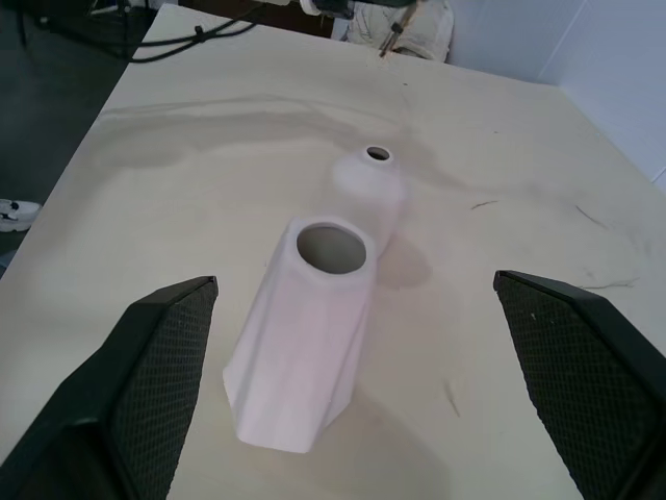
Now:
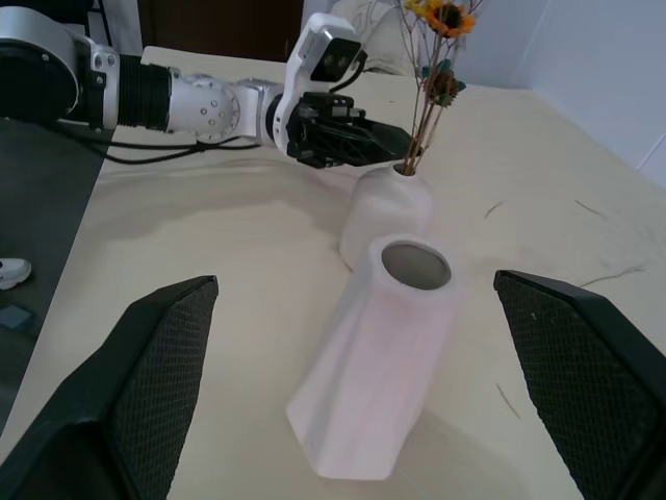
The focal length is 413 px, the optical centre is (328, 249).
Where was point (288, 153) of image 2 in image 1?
moved
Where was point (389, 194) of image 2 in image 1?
[363, 176]
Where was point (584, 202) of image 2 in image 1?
[584, 209]
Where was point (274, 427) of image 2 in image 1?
[210, 390]
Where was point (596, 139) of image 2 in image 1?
[615, 145]
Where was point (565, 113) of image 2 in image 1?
[588, 115]
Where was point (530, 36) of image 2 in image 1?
[564, 30]
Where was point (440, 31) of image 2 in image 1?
moved
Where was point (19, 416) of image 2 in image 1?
out of view
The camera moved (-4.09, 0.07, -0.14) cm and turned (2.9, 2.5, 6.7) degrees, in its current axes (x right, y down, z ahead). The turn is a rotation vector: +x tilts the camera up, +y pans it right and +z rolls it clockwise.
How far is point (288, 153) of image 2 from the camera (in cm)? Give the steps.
Match in image 1: it moved, so can't triangulate
Depth ≈ 37.1 cm
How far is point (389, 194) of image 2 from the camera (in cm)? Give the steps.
Match in image 1: (363, 176)
Lens distortion: small
Without the rotation = (363, 176) rotated by (-2.9, -2.5, -6.7) degrees = (337, 195)
Parallax in x = 337 − 389 = -52 px
Pixels from centre = 337 − 328 = 9 px
Depth = (focal length × move right − pixels from centre × move ahead) / parallax = (413 × (-4.09) − 9 × (-0.14)) / (-52) = (-1689.17 − (-1.26)) / (-52) = -1687.91 / (-52) = 32.5 cm
